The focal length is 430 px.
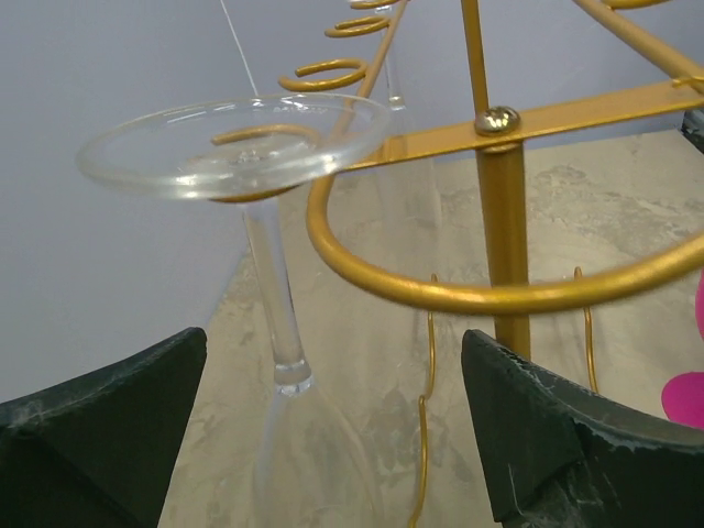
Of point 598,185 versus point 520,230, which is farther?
point 598,185

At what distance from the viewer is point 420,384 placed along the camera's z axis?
0.43 meters

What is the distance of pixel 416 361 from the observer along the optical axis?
458 mm

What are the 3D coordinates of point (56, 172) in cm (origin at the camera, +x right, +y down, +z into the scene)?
(-28.4, -9.0, 40.0)

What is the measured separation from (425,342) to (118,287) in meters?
0.34

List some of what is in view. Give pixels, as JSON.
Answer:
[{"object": "wine glass rack", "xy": [503, 215]}]

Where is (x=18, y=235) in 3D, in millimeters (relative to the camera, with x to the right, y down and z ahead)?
(-288, -27, 359)

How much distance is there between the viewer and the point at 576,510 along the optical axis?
72 mm

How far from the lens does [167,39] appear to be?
22.58 inches

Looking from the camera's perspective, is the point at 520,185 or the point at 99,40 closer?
the point at 520,185

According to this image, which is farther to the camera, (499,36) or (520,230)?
(499,36)

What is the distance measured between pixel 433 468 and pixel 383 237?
358 mm

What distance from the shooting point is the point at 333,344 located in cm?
50.5

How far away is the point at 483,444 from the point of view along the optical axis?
12.3cm

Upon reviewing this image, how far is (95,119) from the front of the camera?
447 mm

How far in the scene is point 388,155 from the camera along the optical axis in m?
0.10

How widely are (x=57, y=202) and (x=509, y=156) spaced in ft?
1.45

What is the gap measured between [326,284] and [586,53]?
1.832ft
